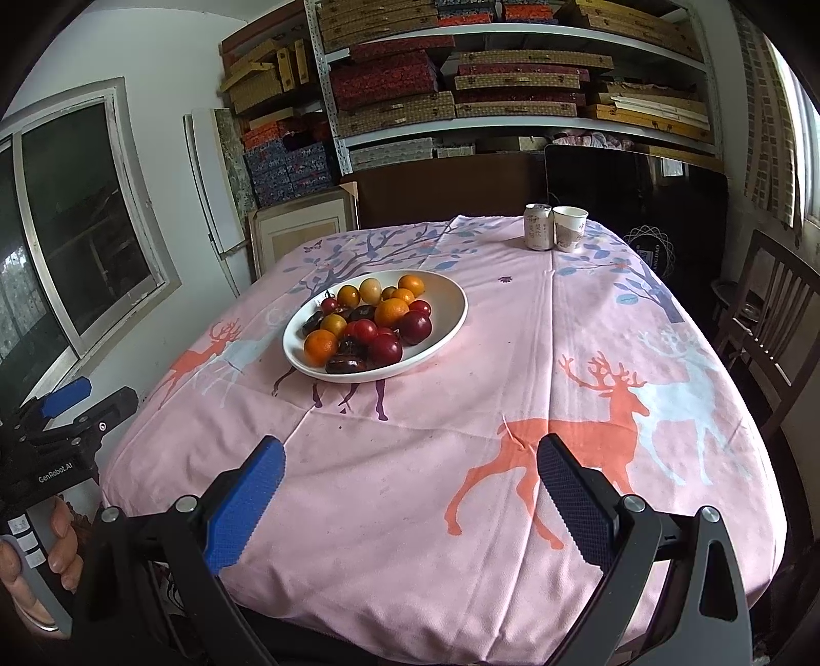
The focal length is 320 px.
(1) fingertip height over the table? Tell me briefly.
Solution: To bring its tips level with the table, the hand must descend 13.6 centimetres.
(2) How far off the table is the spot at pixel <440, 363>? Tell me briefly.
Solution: The spot at pixel <440, 363> is 0.0 centimetres above the table.
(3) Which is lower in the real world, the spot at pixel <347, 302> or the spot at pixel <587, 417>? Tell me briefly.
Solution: The one that's lower is the spot at pixel <587, 417>.
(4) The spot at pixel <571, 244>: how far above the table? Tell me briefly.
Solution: The spot at pixel <571, 244> is 1.8 centimetres above the table.
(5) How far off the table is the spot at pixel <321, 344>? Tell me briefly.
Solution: The spot at pixel <321, 344> is 3.6 centimetres above the table.
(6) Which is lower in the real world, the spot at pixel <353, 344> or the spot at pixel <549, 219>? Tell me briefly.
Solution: The one that's lower is the spot at pixel <353, 344>.
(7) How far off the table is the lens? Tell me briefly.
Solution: The camera is 24.3 centimetres above the table.
